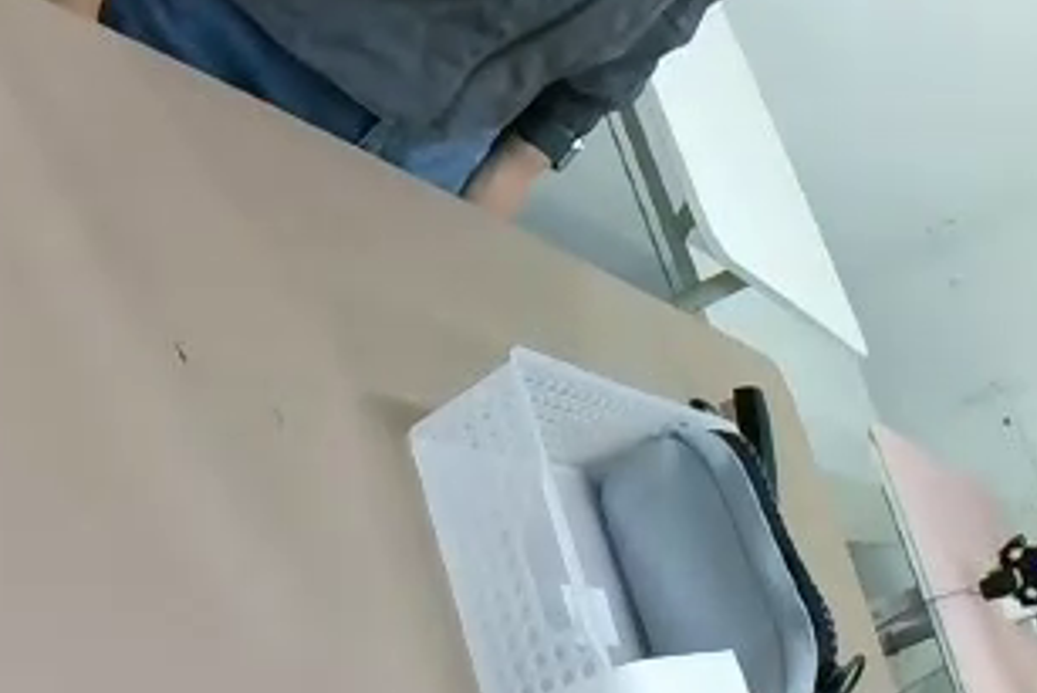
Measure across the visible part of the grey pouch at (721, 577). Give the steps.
Actual size ~ 10.2 cm
Edge pixels: (635, 611), (793, 550)
Size in the image = sqrt((793 - 635)**2 + (611 - 550)**2) = 169 px
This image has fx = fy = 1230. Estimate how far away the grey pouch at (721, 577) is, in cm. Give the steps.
Depth = focal length * actual size / size in the image = 1230 * 10.2 / 169 = 74.2 cm
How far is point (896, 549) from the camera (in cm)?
215.6
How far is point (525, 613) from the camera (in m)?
0.559
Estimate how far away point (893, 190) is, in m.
3.175
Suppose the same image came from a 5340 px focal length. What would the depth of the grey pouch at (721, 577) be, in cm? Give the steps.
Depth = focal length * actual size / size in the image = 5340 * 10.2 / 169 = 322.3 cm
